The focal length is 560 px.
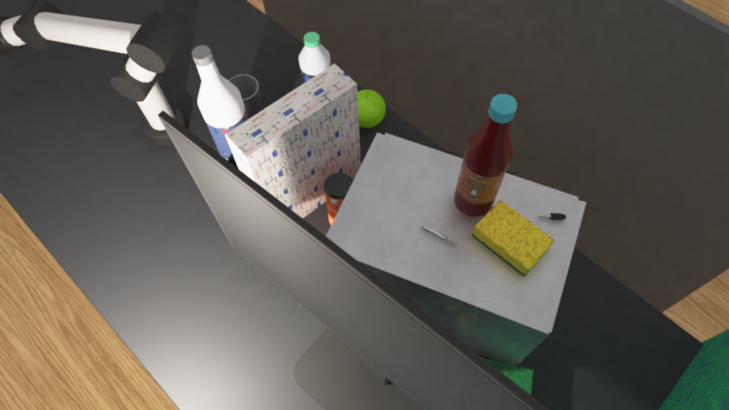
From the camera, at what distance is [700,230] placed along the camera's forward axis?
1284 millimetres

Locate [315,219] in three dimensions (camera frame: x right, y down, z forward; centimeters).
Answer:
(-9.5, 2.8, 108.1)

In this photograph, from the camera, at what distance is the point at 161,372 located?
3.117 ft

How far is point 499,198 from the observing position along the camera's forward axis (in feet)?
2.79

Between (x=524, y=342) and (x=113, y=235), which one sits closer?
(x=524, y=342)

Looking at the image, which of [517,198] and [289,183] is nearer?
[517,198]

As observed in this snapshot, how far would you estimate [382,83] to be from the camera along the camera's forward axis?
188.8cm

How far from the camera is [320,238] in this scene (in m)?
0.52

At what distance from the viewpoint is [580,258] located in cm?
103.3

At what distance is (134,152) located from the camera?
3.814 feet

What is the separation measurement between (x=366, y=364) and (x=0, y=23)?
0.97m

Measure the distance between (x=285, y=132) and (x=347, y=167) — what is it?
0.24 metres

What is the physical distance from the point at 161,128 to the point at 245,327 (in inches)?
17.86

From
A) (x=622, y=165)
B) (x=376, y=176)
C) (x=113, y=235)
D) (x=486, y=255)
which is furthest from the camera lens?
(x=622, y=165)

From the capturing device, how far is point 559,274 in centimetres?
79.1

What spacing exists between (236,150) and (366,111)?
1.181ft

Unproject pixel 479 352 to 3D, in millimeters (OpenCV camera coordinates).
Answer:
(195, 251, 946)
